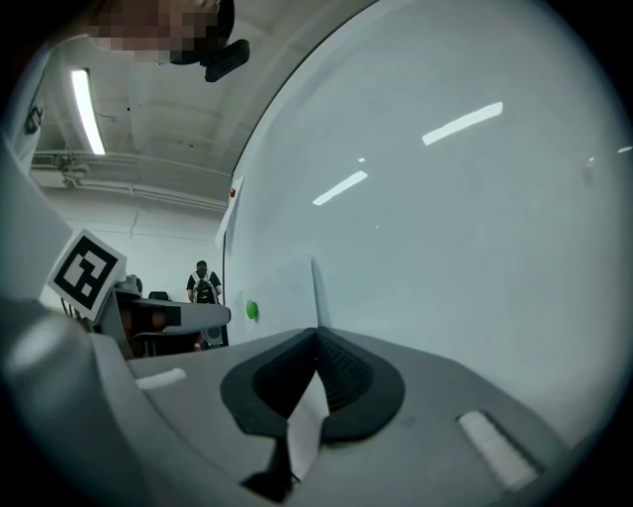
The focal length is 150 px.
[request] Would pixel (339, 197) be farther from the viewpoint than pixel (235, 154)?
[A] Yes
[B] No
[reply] B
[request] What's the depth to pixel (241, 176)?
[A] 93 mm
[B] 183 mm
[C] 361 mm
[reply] C
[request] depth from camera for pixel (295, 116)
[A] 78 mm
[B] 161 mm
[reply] B
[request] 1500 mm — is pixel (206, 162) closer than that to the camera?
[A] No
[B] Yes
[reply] A
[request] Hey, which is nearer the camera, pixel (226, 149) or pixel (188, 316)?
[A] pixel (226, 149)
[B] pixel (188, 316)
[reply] B
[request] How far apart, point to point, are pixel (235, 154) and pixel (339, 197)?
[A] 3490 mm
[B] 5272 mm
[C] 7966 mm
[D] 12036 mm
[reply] A
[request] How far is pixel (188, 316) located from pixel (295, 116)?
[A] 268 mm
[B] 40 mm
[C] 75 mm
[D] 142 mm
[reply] A
